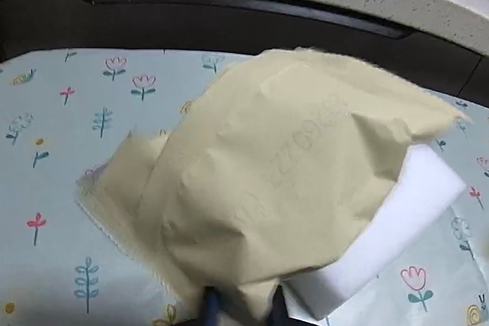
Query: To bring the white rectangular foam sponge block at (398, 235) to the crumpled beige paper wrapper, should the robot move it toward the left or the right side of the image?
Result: Left
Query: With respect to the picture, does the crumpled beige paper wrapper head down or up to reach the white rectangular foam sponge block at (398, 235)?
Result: Down
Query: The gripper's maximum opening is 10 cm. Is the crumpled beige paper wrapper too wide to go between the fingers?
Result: Nope
